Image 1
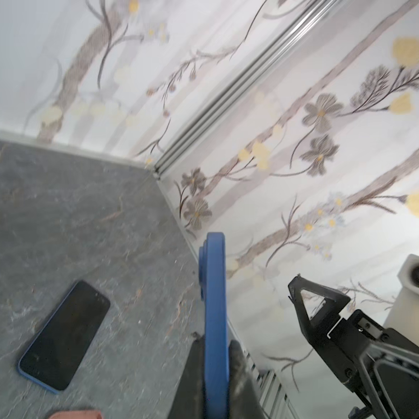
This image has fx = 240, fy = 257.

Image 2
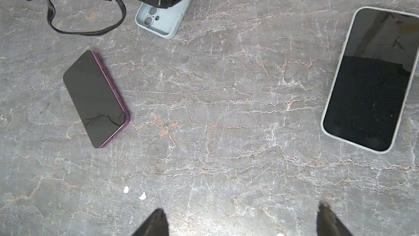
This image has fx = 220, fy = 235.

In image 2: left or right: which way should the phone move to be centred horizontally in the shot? left
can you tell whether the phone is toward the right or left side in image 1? left
